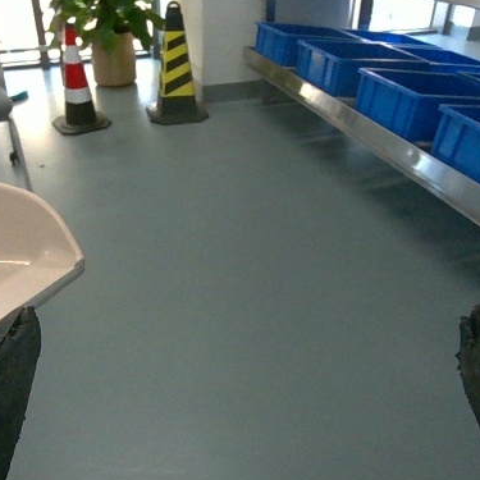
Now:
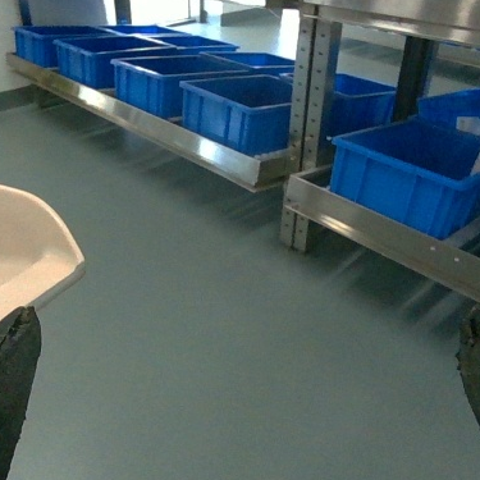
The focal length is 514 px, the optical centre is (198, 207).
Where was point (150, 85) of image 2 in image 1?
[400, 102]
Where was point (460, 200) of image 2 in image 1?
out of view
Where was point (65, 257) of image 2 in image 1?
moved
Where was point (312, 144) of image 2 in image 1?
out of view
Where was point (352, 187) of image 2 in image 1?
out of view
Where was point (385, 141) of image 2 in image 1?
out of view
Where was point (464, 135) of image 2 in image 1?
out of view
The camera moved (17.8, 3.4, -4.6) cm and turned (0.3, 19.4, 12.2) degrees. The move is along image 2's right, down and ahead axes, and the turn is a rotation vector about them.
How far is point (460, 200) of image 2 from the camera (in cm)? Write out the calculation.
Same point in image 1: out of view, so can't triangulate
Estimated depth ≈ 108.2 cm
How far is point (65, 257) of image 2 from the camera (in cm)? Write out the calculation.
Same point in image 1: it moved, so can't triangulate
Estimated depth ≈ 22.8 cm
